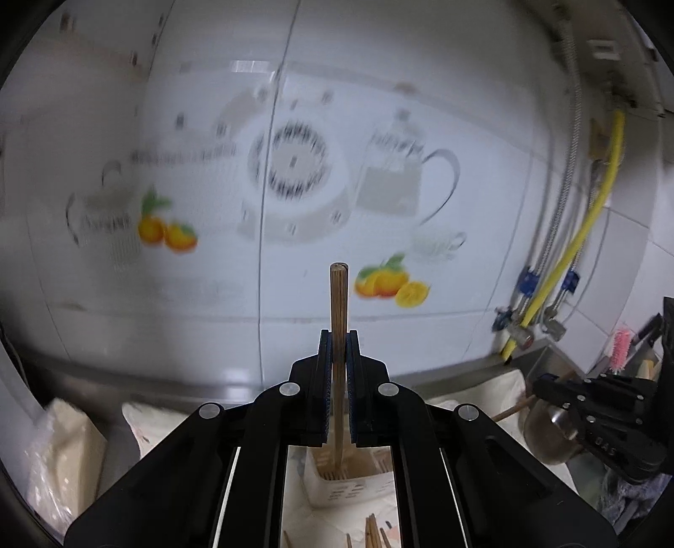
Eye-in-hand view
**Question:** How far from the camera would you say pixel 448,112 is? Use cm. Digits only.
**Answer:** 21.6

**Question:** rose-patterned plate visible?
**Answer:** no

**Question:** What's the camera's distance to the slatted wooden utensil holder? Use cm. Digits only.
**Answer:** not found

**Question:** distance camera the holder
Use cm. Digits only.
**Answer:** 18.8

